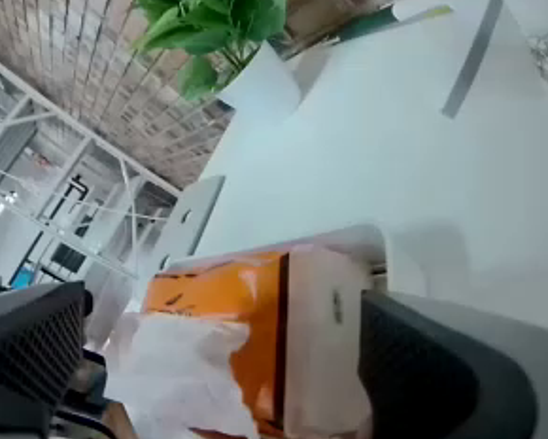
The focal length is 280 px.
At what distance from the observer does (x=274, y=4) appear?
0.25 m

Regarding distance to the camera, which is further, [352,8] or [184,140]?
[184,140]

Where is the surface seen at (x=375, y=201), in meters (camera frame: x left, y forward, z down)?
(-0.073, 0.206, -0.011)

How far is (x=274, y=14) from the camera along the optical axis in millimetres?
261

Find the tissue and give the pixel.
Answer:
[176, 368]

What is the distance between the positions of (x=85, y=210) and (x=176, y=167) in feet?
4.25

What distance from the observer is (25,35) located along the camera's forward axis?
61.8cm

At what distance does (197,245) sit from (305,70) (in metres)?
0.29

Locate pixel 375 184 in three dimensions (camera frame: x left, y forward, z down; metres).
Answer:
(-0.076, 0.213, -0.024)

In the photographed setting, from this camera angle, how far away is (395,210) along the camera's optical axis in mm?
190

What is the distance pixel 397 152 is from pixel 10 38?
4.418 feet

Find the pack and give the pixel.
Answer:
(233,328)

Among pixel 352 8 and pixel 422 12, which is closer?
pixel 422 12

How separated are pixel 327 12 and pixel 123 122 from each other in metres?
0.95

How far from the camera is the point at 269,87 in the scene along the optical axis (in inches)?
12.54

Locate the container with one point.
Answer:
(333, 339)

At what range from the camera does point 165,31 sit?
234 millimetres

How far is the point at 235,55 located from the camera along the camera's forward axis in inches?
12.31

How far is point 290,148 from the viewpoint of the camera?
320 mm

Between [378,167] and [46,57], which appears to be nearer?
[378,167]
